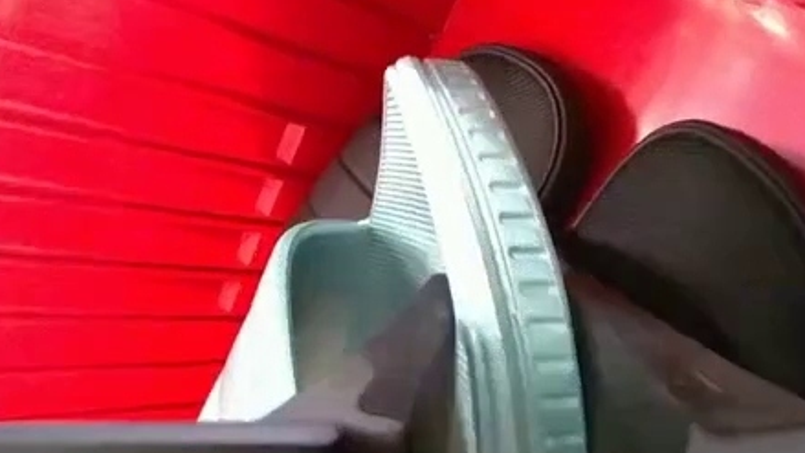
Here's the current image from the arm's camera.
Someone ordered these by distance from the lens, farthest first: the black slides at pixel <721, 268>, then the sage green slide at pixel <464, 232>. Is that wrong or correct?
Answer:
correct
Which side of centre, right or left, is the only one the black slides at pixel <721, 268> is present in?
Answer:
right
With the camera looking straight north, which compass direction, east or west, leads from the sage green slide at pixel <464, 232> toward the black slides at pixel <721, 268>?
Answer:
east
